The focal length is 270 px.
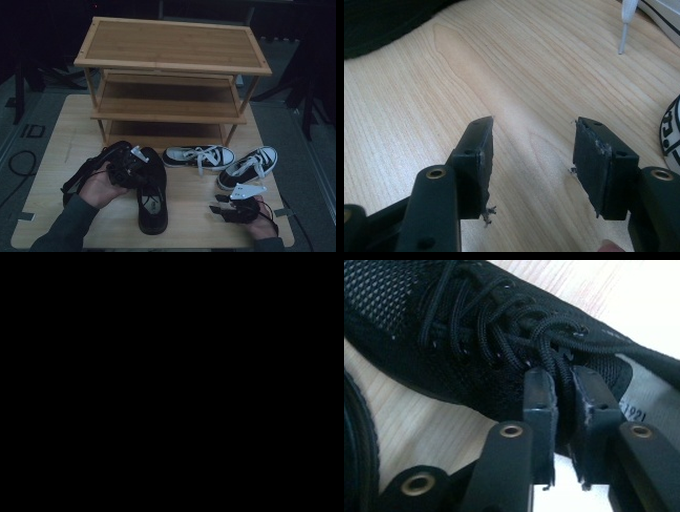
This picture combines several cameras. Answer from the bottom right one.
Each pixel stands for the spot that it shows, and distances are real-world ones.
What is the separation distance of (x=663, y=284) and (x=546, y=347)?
185 millimetres

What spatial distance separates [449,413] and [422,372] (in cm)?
5.4

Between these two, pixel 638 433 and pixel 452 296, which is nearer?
pixel 638 433

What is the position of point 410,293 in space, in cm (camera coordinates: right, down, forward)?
(-5.4, -5.0, 14.8)

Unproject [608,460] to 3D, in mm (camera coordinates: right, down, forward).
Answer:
(30, 23, 80)

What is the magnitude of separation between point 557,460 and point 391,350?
0.134 m

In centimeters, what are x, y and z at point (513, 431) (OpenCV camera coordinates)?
(0.1, 1.3, 7.5)

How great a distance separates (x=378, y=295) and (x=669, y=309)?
0.223m

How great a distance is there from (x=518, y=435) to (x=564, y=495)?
0.480 feet

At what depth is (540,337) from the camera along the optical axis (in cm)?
10.8

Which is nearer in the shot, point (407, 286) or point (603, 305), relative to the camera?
point (407, 286)

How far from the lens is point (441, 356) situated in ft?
0.468

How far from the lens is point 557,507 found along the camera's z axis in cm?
19.5

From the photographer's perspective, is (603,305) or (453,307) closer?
(453,307)

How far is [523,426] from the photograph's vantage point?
75 millimetres

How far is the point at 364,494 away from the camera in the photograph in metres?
0.169

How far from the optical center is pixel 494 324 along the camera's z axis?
4.62 inches

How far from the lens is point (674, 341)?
21.8 centimetres

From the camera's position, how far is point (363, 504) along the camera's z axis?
16.7 cm

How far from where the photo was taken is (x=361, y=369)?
0.202 meters

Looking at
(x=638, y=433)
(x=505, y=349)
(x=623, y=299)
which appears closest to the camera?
(x=638, y=433)

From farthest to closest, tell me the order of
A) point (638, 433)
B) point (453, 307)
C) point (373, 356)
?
point (373, 356)
point (453, 307)
point (638, 433)

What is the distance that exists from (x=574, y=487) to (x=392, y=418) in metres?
0.140
